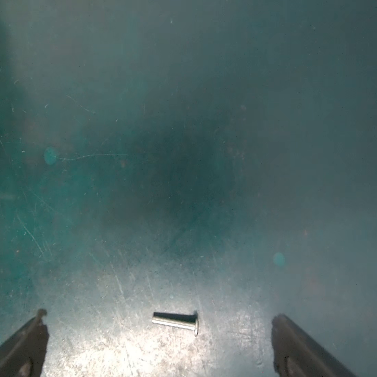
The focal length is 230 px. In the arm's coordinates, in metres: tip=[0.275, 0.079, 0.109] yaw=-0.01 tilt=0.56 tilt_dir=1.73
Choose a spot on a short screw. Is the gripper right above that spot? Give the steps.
Short screw: pixel (175, 321)
Going straight down, the gripper lands at: (167, 272)
Error right in the image ≈ 0.005 m
Error up in the image ≈ -0.036 m
Image right, in the arm's axes = (cos(yaw), sin(yaw)) = (cos(-0.01), sin(-0.01)) = (1.000, -0.010)
Image up, in the arm's axes = (-sin(yaw), cos(yaw)) = (0.010, 1.000)
Move = error right · image right + error up · image up = 0.005 · (1.000, -0.010) + (-0.036) · (0.010, 1.000) = (0.005, -0.036) m
Target = tip + move = (0.275, 0.079) + (0.005, -0.036) = (0.280, 0.043) m
Distance to move = √(0.005² + (-0.036)²) = 0.036 m
Lined up (within 0.02 m)? 0.036 ≥ 0.02, so no
